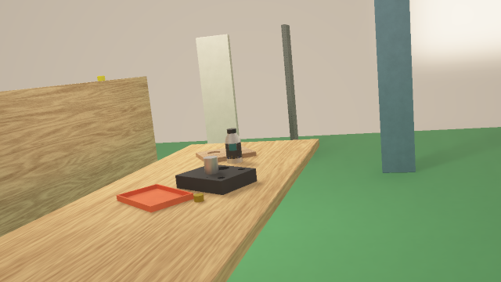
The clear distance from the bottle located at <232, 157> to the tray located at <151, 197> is 11.6 inches.
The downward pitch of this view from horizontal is 10 degrees.
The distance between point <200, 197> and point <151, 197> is 5.6 inches.
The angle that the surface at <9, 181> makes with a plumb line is 0 degrees.
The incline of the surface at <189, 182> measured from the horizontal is 90 degrees.
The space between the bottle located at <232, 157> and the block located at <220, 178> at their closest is 5.7 inches.
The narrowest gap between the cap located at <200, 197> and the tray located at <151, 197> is 0.6 inches.
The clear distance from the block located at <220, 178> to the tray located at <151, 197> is 1.3 inches.
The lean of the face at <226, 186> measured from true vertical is 0 degrees.
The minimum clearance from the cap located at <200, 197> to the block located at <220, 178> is 1.8 inches.
